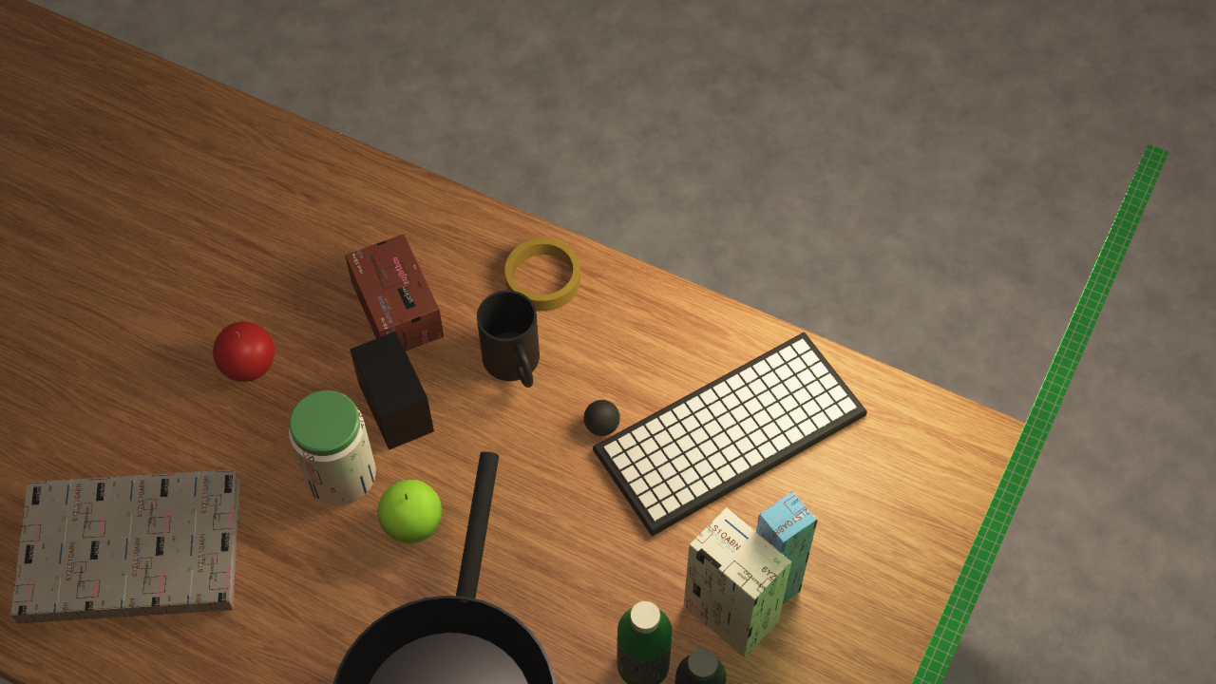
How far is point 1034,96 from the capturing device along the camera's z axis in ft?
10.18

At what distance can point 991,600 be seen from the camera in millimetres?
2584

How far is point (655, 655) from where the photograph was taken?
1.73 meters

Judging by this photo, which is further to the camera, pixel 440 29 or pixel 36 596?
pixel 440 29

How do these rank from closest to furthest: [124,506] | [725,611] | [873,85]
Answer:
[725,611] → [124,506] → [873,85]

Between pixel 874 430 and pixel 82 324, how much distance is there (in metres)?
0.97

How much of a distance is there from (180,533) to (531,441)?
41.3cm

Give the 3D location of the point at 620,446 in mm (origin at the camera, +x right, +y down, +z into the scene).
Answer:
(15, 121, 1952)

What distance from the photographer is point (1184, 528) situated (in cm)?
264.6

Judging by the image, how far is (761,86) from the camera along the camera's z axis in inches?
122.72

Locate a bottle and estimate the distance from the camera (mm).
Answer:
(644,644), 1722 mm

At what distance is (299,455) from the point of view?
1839 mm

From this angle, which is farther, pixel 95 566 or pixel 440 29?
pixel 440 29

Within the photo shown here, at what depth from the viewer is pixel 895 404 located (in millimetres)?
1996

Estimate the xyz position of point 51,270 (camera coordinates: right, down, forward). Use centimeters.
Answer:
(-69.9, -9.0, 210.0)

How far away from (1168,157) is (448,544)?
5.702 ft

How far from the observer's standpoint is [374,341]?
76.61 inches

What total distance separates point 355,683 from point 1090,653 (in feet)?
4.11
